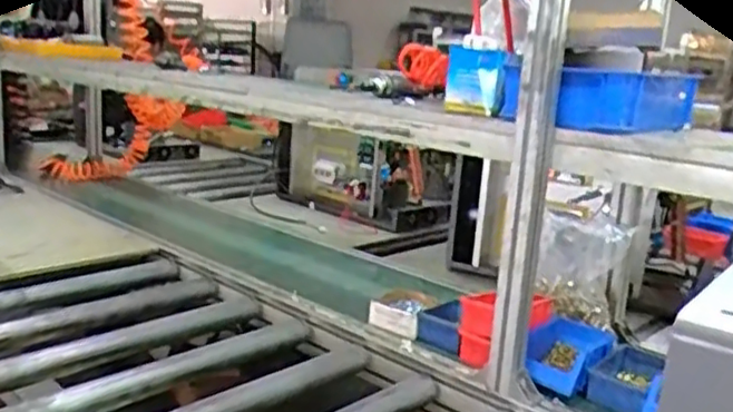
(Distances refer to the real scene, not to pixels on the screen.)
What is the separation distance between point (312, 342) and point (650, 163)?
704 millimetres

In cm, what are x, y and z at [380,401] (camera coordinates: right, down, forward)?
(2.1, 29.3, 108.1)

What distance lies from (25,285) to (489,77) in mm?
943

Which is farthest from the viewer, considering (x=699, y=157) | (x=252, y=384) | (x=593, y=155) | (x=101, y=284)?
(x=101, y=284)

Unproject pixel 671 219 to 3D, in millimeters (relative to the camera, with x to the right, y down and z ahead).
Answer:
(647, 30, 1531)

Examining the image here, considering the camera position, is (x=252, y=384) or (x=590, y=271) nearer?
(x=252, y=384)

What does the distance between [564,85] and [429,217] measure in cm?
106.0

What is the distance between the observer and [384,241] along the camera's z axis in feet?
6.65

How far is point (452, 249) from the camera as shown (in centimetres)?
165.3

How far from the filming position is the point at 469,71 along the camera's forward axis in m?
1.13

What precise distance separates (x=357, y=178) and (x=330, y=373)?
964 millimetres

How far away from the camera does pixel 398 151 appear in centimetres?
201.0

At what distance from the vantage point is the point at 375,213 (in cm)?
208.2

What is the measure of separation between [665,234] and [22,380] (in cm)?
125.8

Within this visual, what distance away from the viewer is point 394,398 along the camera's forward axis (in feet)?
3.58

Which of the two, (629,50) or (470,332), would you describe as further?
(470,332)

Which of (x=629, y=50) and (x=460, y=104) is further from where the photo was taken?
(x=460, y=104)

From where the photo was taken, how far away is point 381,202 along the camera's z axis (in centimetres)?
207.5

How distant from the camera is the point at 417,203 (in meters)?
2.09

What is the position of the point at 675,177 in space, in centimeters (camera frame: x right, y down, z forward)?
(38.8, -3.6, 90.4)

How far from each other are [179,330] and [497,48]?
76.3cm

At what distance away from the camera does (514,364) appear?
1064 mm

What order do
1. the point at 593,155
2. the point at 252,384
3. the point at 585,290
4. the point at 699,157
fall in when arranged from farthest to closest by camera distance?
1. the point at 585,290
2. the point at 252,384
3. the point at 593,155
4. the point at 699,157
